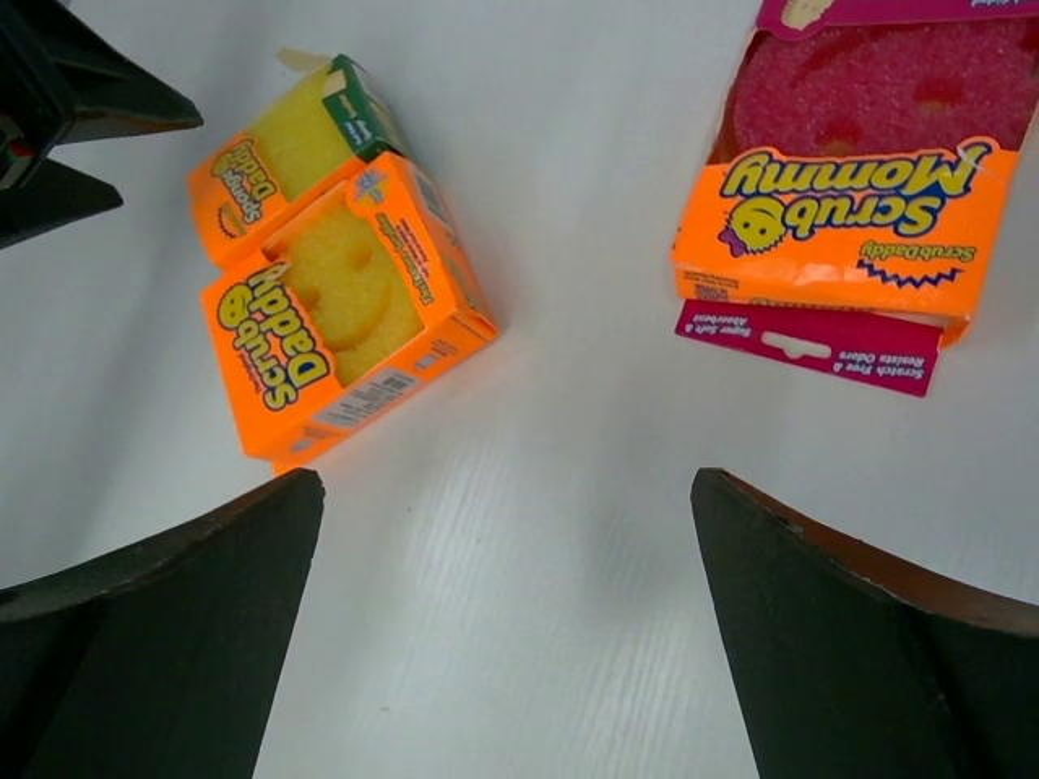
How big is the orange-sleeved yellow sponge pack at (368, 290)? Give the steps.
True size ≈ 14.0 cm
Edge pixels: (227, 385), (455, 233)
Size in pixels = √((455 - 227)² + (385 - 233)²) = 274 px
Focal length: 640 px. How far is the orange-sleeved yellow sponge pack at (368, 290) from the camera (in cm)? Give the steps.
Depth = focal length × true size / size in pixels = 640 × 14.0 / 274 = 32.7 cm
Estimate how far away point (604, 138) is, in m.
0.32
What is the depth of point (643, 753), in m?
0.25
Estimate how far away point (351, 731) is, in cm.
30.2
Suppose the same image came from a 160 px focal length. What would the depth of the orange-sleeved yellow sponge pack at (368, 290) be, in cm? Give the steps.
Depth = focal length × true size / size in pixels = 160 × 14.0 / 274 = 8.2 cm
